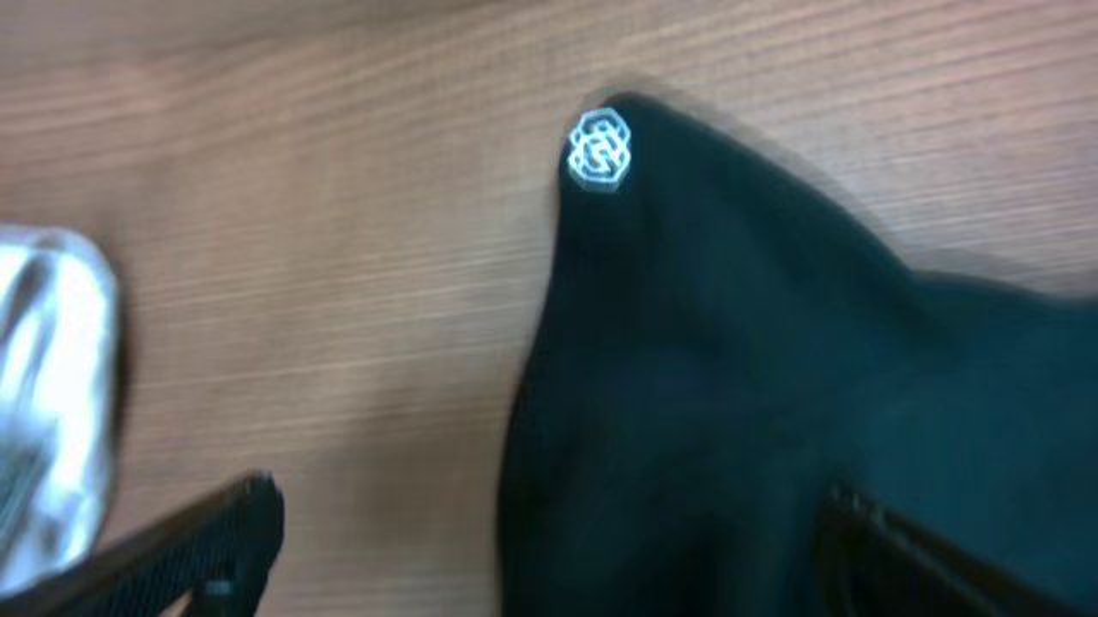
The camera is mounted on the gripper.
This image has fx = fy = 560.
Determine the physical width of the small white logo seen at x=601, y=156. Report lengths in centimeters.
2.0 centimeters
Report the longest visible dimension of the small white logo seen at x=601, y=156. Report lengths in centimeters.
Around 3.1 centimeters, longest side.
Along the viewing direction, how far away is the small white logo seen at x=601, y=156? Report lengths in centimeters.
Maybe 20.1 centimeters.
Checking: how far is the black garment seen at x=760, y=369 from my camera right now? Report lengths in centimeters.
About 18.4 centimeters from the camera.
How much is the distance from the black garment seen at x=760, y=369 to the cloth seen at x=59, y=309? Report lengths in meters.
Best guess: 0.245 meters.
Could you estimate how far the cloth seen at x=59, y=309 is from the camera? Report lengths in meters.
It's roughly 0.195 meters from the lens.
